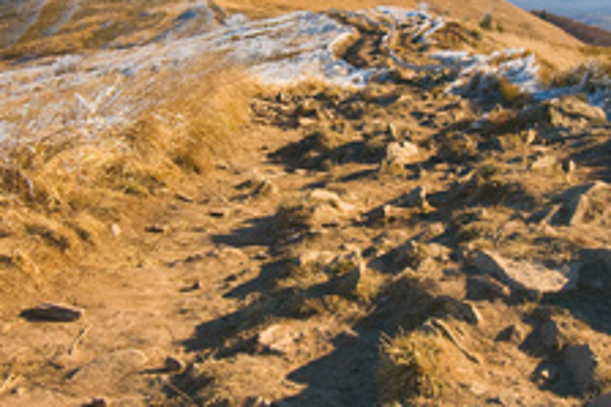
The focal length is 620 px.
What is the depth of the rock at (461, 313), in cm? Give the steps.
Edge pixels: (444, 305), (482, 318)
True size ≈ 25.1 cm
Size in the image = sqrt((482 - 444)^2 + (318 - 305)^2) = 40 px
Distance from the camera = focal length * true size / size in the image = 620 * 25.1 / 40 = 389.1 cm
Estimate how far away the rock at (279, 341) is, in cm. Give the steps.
Edge pixels: (256, 338), (302, 338)
True size ≈ 28.5 cm
Size in the image = 302 - 256 = 46 px
Distance from the camera = focal length * true size / size in the image = 620 * 28.5 / 46 = 384.1 cm
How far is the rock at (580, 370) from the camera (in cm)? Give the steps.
Edge pixels: (580, 342), (580, 392)
True size ≈ 27.0 cm
Size in the image = 392 - 342 = 50 px
Distance from the camera = focal length * true size / size in the image = 620 * 27.0 / 50 = 334.8 cm
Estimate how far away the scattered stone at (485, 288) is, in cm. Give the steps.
Edge pixels: (465, 288), (510, 289)
True size ≈ 29.5 cm
Size in the image = sqrt((510 - 465)^2 + (289 - 288)^2) = 45 px
Distance from the camera = focal length * true size / size in the image = 620 * 29.5 / 45 = 406.4 cm
